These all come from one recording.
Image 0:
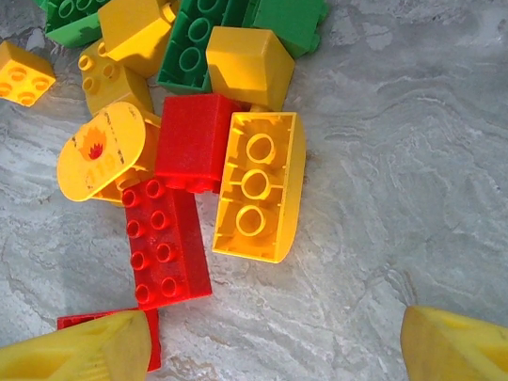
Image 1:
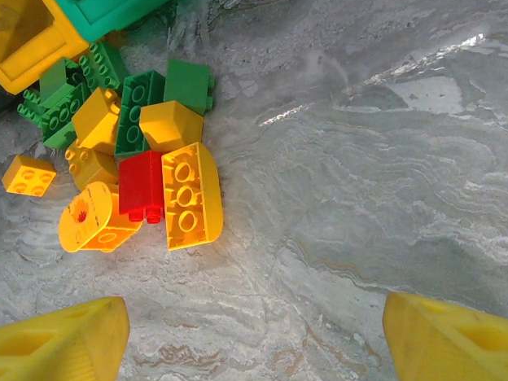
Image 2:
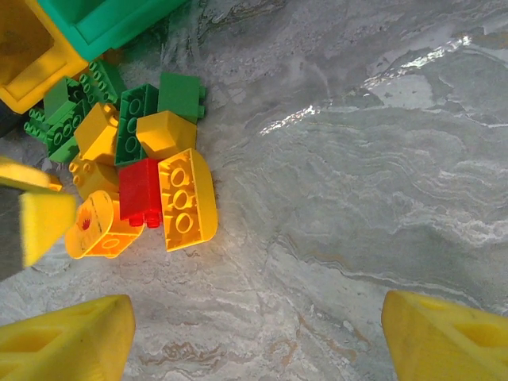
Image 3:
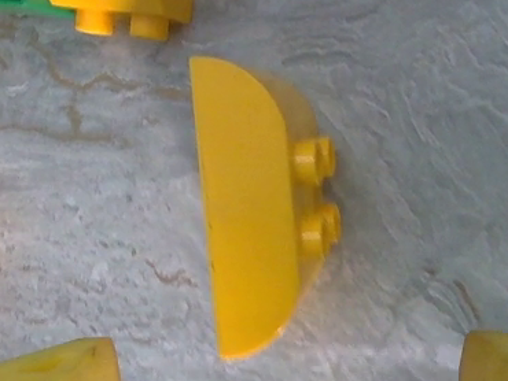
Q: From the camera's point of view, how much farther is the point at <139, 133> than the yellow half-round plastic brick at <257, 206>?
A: 4.0 cm
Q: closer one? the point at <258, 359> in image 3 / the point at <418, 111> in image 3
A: the point at <418, 111> in image 3
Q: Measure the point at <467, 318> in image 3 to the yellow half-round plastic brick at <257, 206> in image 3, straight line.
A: 6.2 cm
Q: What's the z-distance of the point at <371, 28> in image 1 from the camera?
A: 18.3 cm
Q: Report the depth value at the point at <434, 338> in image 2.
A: 6.8 cm
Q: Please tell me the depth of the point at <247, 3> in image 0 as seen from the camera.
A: 18.5 cm
